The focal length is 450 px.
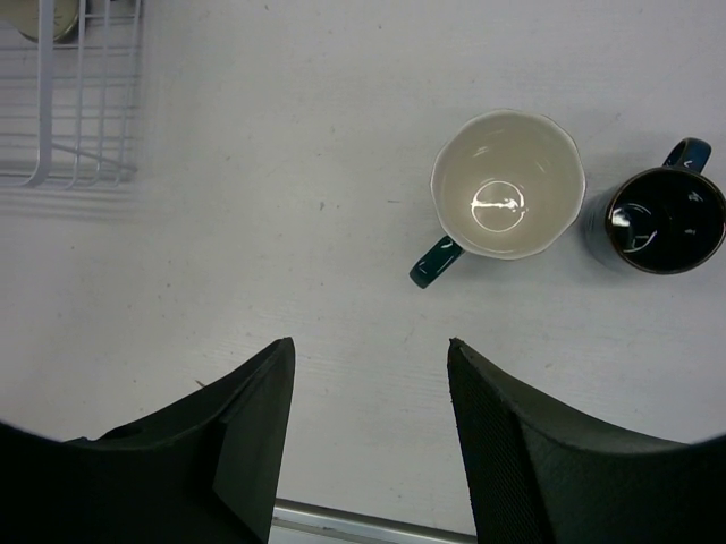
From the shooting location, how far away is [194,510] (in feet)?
0.217

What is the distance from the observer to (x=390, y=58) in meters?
0.365

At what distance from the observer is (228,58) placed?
39.8 centimetres

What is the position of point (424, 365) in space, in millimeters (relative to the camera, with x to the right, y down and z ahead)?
(43, 71, 366)

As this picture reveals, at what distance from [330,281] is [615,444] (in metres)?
0.344

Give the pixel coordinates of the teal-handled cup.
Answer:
(507,184)

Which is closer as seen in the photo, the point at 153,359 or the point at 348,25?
the point at 348,25

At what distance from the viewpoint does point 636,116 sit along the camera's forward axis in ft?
1.069

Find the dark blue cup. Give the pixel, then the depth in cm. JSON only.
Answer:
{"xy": [664, 221], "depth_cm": 30.7}

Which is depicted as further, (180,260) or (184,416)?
(180,260)

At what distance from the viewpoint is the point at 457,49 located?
353mm

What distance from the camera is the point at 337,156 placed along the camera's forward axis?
0.377m

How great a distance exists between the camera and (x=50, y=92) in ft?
1.036

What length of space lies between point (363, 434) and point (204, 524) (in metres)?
0.324

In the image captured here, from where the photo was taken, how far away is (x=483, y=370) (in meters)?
0.109

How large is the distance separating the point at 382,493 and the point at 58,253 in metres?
0.394

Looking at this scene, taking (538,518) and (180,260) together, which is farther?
(180,260)

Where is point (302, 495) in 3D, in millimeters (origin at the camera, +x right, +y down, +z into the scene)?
(-62, 193, 394)

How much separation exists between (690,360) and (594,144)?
174 mm
